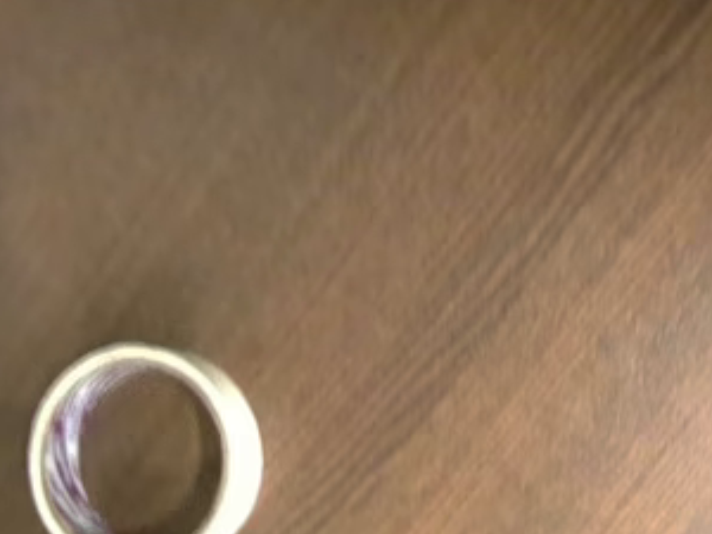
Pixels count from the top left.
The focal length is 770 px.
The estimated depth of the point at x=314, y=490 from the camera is 11.9in.
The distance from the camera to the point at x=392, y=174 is 12.5in.
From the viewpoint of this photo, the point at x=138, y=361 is 12.2in away.
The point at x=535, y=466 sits 11.3in from the camera.
